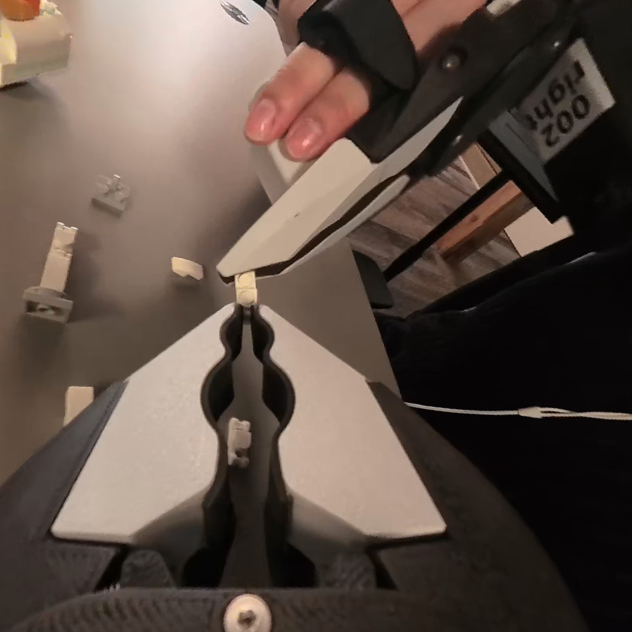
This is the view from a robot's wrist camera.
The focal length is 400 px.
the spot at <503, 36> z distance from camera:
0.146 m
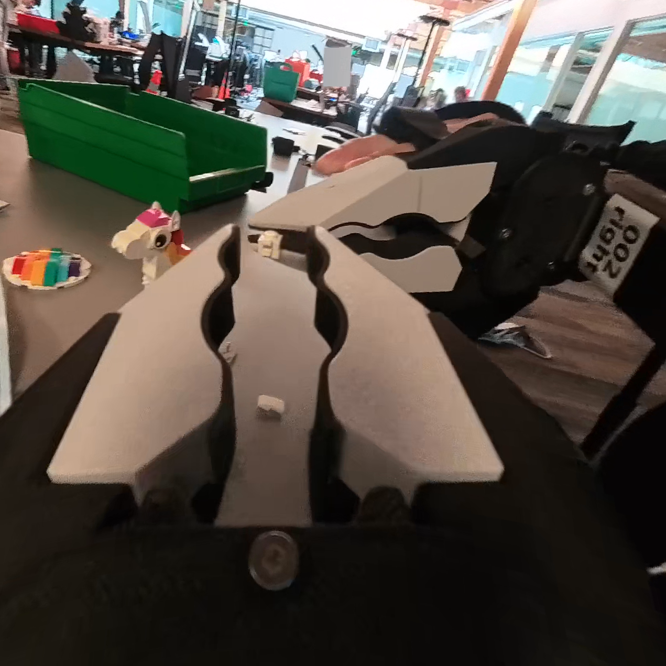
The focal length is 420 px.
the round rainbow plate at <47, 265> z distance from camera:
0.305 m
